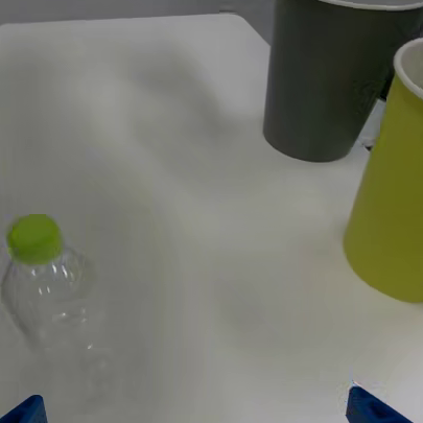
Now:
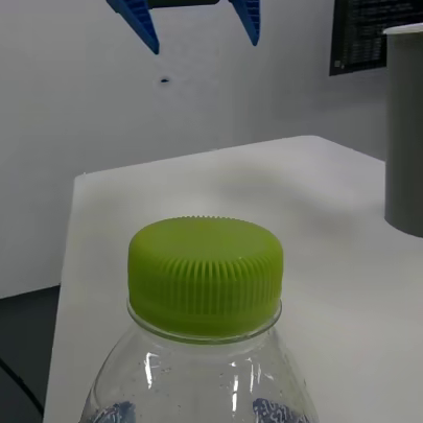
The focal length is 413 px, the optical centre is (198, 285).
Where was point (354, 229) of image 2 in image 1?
[234, 137]
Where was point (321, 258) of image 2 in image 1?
[200, 161]
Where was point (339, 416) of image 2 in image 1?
[176, 277]
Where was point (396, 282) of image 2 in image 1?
[245, 189]
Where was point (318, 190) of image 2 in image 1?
[219, 90]
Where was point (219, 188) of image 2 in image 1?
[135, 72]
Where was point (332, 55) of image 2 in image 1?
out of view
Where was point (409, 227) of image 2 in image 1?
[272, 142]
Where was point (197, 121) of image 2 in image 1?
out of view
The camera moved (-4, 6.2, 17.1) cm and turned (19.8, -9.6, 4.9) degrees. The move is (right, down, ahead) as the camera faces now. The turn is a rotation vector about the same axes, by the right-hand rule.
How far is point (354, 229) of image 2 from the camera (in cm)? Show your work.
In image 1: (234, 137)
Lens distortion: small
With the camera's turn undone = (234, 137) rotated by (-19.8, 9.6, -4.9) degrees = (295, 279)
Disparity in x = 295 - 354 = -59 px
Pixels from centre = 295 - 198 = 97 px
Depth = (focal length * move right - pixels from centre * move ahead) / disparity = (413 * (-4) - 97 * 17.1) / (-59) = (-1652 - 1658.7) / (-59) = -3310.7 / (-59) = 56.1 cm
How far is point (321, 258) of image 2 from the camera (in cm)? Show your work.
In image 1: (200, 161)
Lens distortion: small
With the camera's turn undone = (200, 161) rotated by (-19.8, 9.6, -4.9) degrees = (265, 304)
Disparity in x = 265 - 321 = -56 px
Pixels from centre = 265 - 198 = 67 px
Depth = (focal length * move right - pixels from centre * move ahead) / disparity = (413 * (-4) - 67 * 17.1) / (-56) = (-1652 - 1145.7) / (-56) = -2797.7 / (-56) = 50.0 cm
